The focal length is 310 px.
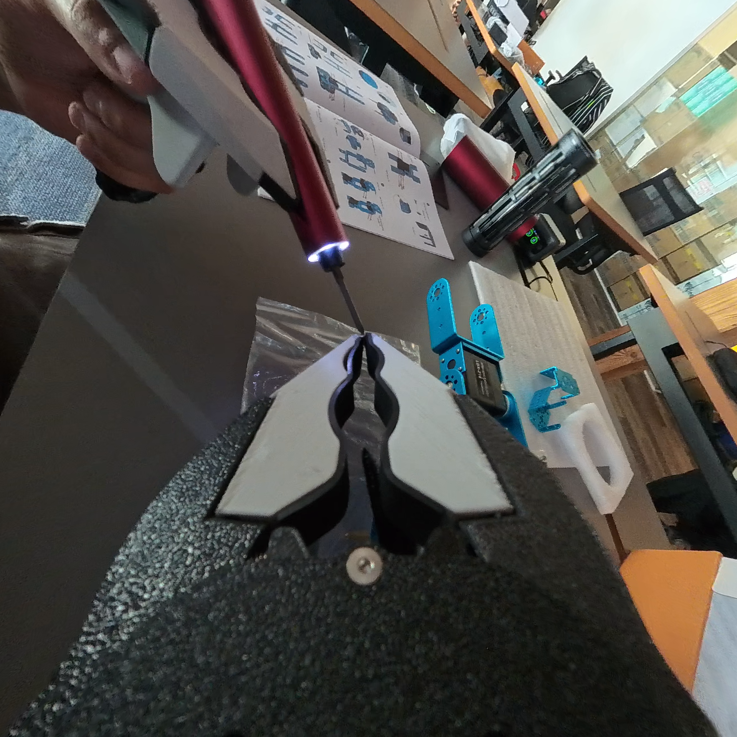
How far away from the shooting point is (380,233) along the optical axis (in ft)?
1.28

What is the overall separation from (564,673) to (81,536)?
205 millimetres

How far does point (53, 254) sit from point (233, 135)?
0.38 m

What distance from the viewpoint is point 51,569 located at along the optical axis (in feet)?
0.47

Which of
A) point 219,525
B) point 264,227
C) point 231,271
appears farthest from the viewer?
point 264,227

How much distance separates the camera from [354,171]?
41.3cm

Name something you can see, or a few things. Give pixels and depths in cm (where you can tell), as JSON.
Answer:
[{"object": "black ribbed cylinder", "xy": [526, 195], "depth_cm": 43.0}, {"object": "white foam sheet", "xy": [530, 319], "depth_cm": 51.5}, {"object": "open instruction booklet", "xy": [371, 151], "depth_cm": 44.7}, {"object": "grey table", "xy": [119, 359], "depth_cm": 19.0}, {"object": "clear plastic bag", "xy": [303, 331]}, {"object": "loose blue bracket", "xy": [552, 403]}]

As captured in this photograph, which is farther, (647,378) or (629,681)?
(647,378)

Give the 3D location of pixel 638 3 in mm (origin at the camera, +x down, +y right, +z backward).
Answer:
(-4665, 3447, -3953)

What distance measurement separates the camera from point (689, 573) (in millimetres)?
331

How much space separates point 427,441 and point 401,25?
45.85 inches

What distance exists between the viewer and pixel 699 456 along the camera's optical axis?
0.92m

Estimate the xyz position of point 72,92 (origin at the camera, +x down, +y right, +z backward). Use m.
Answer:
(-0.145, -0.156, -0.163)

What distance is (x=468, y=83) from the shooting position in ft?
3.16

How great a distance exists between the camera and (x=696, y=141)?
332.5 centimetres

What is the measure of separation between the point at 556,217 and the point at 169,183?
251.0 centimetres

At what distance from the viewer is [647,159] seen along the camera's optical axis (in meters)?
3.67

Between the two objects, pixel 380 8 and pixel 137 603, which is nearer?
pixel 137 603
